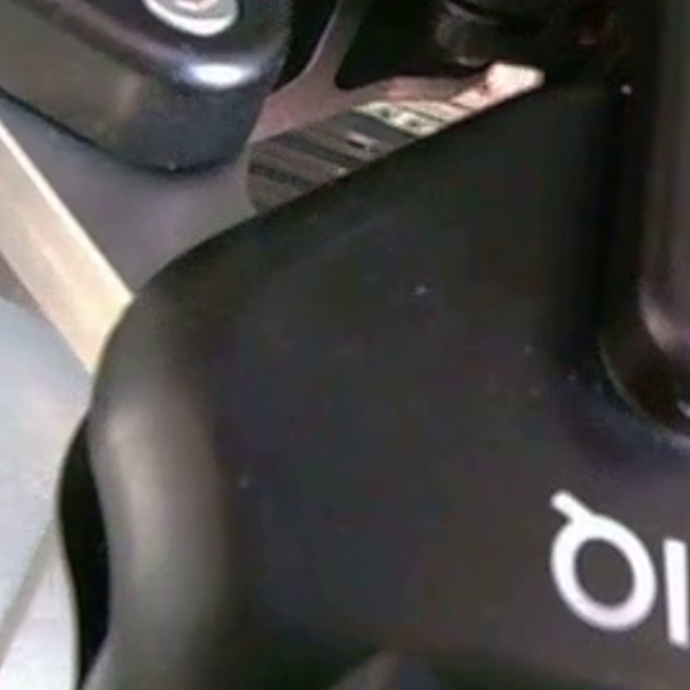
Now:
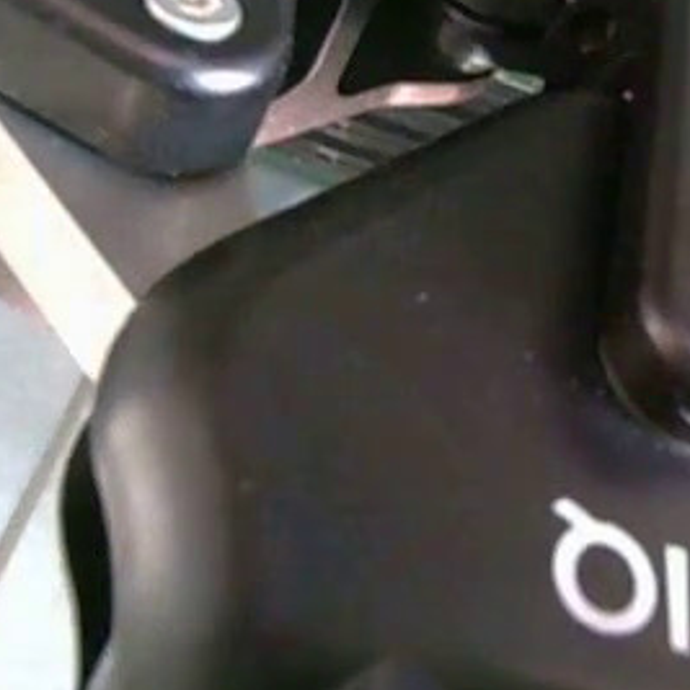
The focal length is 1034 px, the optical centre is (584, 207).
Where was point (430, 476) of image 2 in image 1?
on the gripper
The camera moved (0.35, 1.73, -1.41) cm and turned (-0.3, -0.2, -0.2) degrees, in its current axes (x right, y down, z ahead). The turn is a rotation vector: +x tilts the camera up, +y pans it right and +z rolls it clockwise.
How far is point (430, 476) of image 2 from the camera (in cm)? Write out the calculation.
Same point in image 1: it moves with the camera, so can't triangulate
Depth ≈ 5.4 cm
